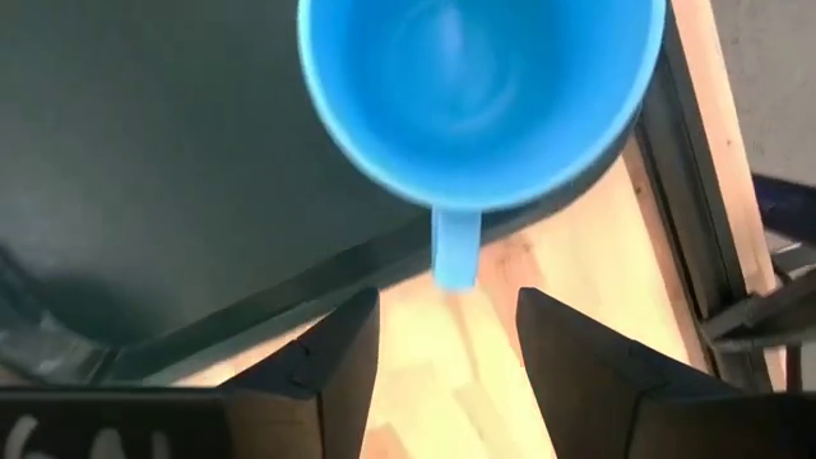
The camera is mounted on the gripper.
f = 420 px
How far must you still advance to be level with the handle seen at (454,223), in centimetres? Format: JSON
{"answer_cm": 1.2}
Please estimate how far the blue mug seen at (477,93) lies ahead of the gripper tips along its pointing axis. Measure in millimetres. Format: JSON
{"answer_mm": 90}
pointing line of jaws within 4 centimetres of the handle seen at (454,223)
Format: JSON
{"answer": true}
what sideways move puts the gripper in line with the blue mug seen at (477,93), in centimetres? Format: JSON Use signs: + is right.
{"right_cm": 1.8}
